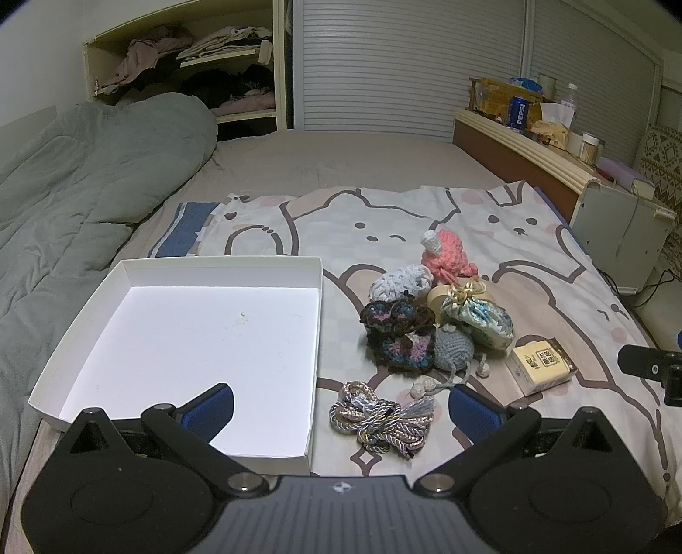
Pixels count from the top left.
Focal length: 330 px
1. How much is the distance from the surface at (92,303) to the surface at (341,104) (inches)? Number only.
43
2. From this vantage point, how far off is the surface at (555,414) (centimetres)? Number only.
27
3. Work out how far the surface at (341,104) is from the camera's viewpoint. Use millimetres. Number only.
1122
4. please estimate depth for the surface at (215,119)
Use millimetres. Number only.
1034
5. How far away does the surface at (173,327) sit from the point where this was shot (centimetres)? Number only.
38
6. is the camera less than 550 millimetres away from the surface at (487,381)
yes
